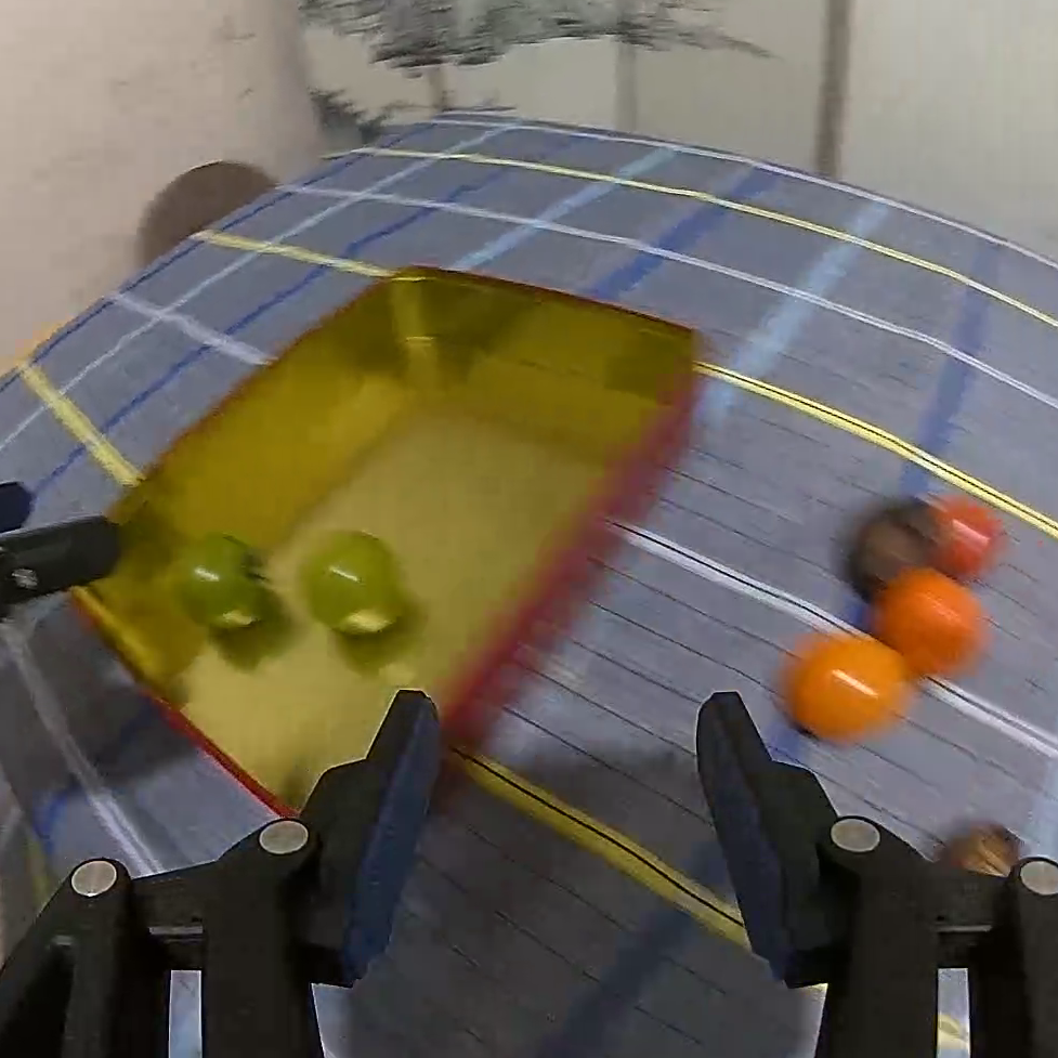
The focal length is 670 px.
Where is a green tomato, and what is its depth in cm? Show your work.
Pixel: (350, 580)
Edge pixels: (340, 532), (362, 636)
Size in the image = √((362 − 340)² + (636 − 532)²) = 106 px
True size ≈ 3.7 cm
Depth = focal length × true size / size in the image = 670 × 3.7 / 106 = 23.4 cm
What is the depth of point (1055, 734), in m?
0.188
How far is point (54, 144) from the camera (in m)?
1.025
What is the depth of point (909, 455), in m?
0.280
